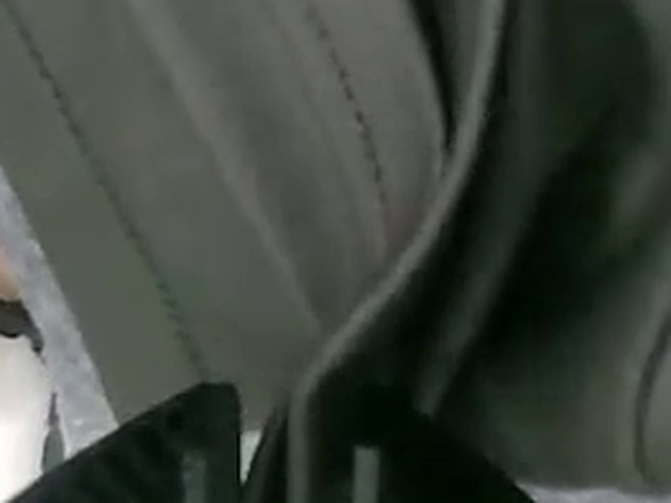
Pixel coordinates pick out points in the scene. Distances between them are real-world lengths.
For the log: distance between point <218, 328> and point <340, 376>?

1 inch.

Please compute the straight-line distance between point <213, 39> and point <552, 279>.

2 inches.

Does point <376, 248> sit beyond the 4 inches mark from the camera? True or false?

True.

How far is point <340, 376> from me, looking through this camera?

5 inches.

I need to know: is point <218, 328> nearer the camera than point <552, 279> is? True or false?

False.

